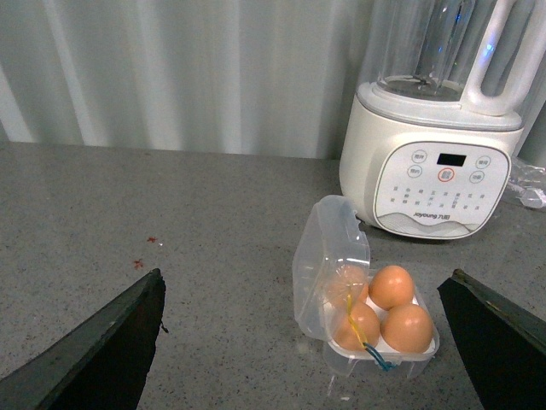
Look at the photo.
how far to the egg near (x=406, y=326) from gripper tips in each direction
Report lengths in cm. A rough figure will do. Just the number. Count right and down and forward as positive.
+10, +16, +12
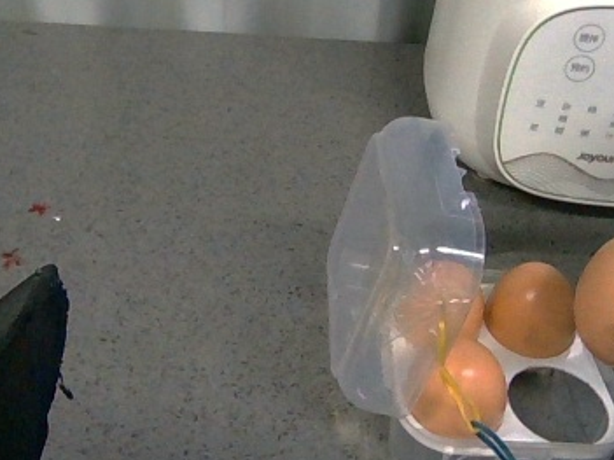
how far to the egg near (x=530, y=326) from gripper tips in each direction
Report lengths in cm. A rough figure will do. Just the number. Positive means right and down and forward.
+10, +16, +16
